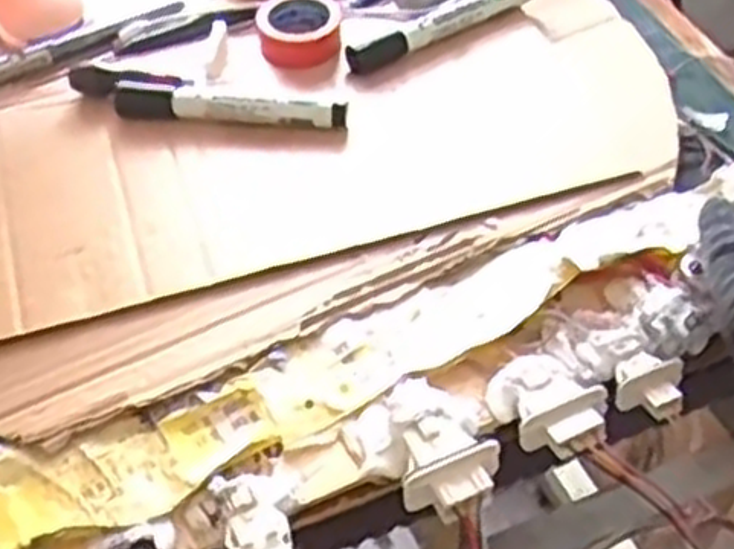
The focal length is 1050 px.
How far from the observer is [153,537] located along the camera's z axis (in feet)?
1.414

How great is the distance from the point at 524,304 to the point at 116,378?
0.192 metres

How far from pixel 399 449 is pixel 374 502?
32 mm

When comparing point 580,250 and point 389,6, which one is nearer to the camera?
point 580,250

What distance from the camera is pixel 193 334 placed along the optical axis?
49.8 cm

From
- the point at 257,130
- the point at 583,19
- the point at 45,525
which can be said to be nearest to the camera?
the point at 45,525

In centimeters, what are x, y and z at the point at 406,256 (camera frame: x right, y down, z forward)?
(1.9, -0.9, 52.3)

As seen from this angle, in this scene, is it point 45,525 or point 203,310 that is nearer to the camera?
point 45,525

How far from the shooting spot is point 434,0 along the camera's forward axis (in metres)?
0.662

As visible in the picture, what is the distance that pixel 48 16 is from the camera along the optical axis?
0.648 meters

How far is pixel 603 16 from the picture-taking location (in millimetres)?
651

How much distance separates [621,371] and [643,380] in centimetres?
1.1

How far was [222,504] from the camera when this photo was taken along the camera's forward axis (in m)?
0.429

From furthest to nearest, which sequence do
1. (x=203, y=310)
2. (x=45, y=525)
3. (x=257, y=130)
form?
(x=257, y=130) > (x=203, y=310) > (x=45, y=525)

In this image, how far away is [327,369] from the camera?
1.581 feet

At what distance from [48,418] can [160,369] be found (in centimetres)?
5.5

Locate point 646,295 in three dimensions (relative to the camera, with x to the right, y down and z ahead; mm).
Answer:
(130, 10, 498)

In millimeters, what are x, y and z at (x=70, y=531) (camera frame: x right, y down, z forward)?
(-124, 108, 431)

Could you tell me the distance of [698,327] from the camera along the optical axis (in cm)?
48.3

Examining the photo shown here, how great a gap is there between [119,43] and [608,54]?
0.293 metres

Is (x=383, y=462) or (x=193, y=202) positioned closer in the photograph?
(x=383, y=462)

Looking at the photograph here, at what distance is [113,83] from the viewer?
601 mm
